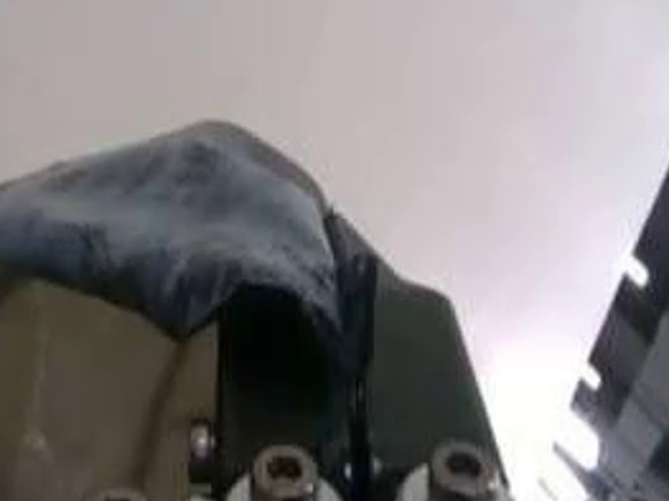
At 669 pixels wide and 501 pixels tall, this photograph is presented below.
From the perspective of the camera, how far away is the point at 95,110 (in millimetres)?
544

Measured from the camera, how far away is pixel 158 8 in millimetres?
542

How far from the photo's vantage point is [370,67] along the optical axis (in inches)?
29.21

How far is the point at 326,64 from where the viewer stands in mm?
708

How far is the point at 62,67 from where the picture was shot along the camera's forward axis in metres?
0.501
